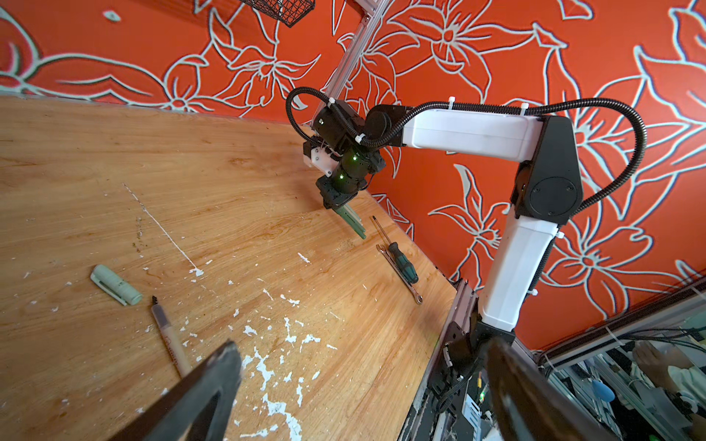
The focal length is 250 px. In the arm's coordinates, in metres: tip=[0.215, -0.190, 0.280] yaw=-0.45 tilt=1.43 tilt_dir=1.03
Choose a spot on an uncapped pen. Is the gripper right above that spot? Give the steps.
Uncapped pen: pixel (168, 332)
Going straight down, the gripper lands: below the image
Offset right in the image ≈ -0.091 m
Offset up in the image ≈ 0.109 m
Image right, in the arm's axes = (cos(yaw), sin(yaw)) = (cos(-0.45), sin(-0.45)) = (0.900, -0.435)
Image up, in the arm's axes = (-sin(yaw), cos(yaw)) = (0.435, 0.900)
Move = offset right * image right + offset up * image up = -0.091 * (0.900, -0.435) + 0.109 * (0.435, 0.900) = (-0.034, 0.138) m
New position = tip + move = (0.215, -0.190) + (-0.034, 0.138) = (0.181, -0.052) m
Length of the move = sqrt((-0.034)^2 + 0.138^2) = 0.142 m
Lined up (within 0.02 m)? 0.142 >= 0.02, so no
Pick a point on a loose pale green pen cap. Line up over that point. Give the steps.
Loose pale green pen cap: pixel (116, 285)
Going straight down, the gripper lands: below the image
Offset right in the image ≈ -0.163 m
Offset up in the image ≈ 0.139 m
Image right, in the arm's axes = (cos(yaw), sin(yaw)) = (cos(-0.45), sin(-0.45)) = (0.900, -0.435)
Image up, in the arm's axes = (-sin(yaw), cos(yaw)) = (0.435, 0.900)
Move = offset right * image right + offset up * image up = -0.163 * (0.900, -0.435) + 0.139 * (0.435, 0.900) = (-0.086, 0.196) m
New position = tip + move = (0.215, -0.190) + (-0.086, 0.196) = (0.129, 0.006) m
Length of the move = sqrt((-0.086)^2 + 0.196^2) = 0.214 m
Lined up before moving (within 0.02 m)? 0.214 >= 0.02, so no
